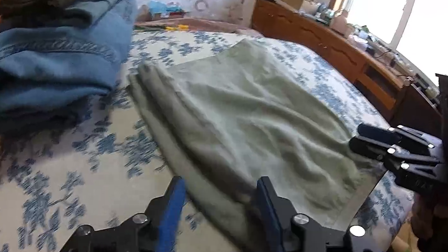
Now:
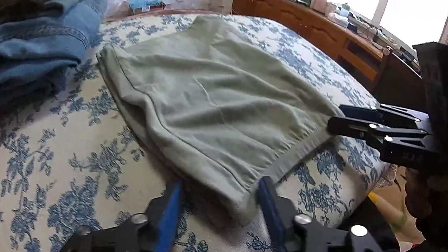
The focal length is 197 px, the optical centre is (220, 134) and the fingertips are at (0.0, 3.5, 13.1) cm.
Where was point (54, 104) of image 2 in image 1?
[77, 136]
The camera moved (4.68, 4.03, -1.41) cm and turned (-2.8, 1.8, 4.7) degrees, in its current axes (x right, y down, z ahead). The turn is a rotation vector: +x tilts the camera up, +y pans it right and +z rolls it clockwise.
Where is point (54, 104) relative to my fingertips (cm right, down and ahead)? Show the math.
Match in image 1: (77, 136)
Lens distortion: too large to triangulate
Depth: about 16.0 cm
Right of the camera: about -18.7 cm
Down from the camera: about -3.5 cm
From the fingertips = (right, down, depth) - fingertips = (-18.7, -3.5, 16.0) - (0.0, 3.5, 13.1) = (-18.7, -7.0, 2.9) cm
Between the fingers? no
